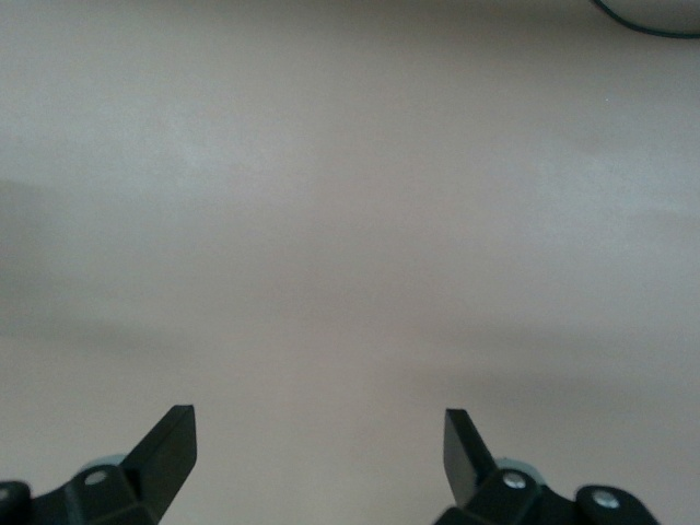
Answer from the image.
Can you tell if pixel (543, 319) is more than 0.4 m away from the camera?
yes
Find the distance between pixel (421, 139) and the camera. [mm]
550 mm
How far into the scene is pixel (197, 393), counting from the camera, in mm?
590 mm
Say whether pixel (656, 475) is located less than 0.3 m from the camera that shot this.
no
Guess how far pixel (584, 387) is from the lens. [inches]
22.8 in
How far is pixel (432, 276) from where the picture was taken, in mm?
568 mm
